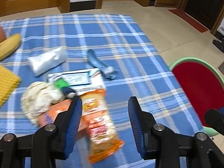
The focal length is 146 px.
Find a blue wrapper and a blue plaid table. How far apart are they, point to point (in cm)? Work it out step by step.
Blue wrapper: at (97, 63), depth ~ 28.2 cm
Blue plaid table: at (84, 34), depth ~ 36.2 cm
Gap in the image plane ~ 8.3 cm
Depth gap = 36.2 - 28.2 = 8.0 cm
Total distance = sqrt(gap in the image plane**2 + depth gap**2) = sqrt(8.3**2 + 8.0**2) = 11.5 cm
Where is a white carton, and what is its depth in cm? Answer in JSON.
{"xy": [80, 80], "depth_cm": 23.5}
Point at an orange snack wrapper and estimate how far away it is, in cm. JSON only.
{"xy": [100, 126], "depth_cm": 17.9}
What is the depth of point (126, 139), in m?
0.193
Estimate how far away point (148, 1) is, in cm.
217.5
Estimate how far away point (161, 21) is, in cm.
191.0
